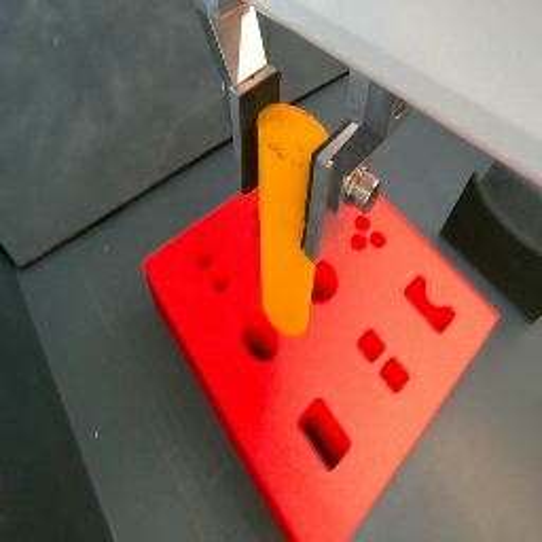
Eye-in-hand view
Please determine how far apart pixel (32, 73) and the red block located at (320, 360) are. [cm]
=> 34.8cm
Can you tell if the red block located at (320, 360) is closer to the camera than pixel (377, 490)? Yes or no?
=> No
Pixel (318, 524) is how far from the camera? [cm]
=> 21.5cm
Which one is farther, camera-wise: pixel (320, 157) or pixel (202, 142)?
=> Pixel (202, 142)
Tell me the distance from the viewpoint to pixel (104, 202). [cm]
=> 37.3cm
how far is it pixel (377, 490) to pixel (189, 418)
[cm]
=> 15.7cm
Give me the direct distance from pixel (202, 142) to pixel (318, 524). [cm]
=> 34.6cm
